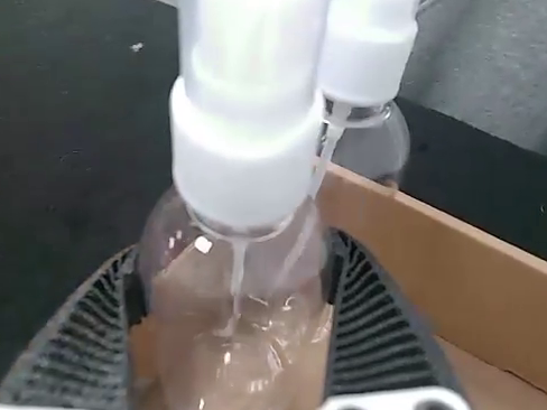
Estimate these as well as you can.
[request] When you look at this photo, can you tell me which of the two, the upright bottle at (240, 143) or pixel (298, 295), is positioned farther away from the camera that took it?
[reply] pixel (298, 295)
[request] When you look at this photo, can you tell me which of the two, pixel (65, 184) or pixel (517, 316), is positioned farther away from the camera that took it?
[reply] pixel (65, 184)
[request] When you look at this photo, can you tell me which of the two, pixel (259, 180) or pixel (216, 298), is positioned farther away from the camera that took it?
[reply] pixel (216, 298)
[request] When you look at this photo, can you tell me which of the two, pixel (546, 178) or pixel (124, 222), is positioned farther away from the camera that took it?
[reply] pixel (546, 178)
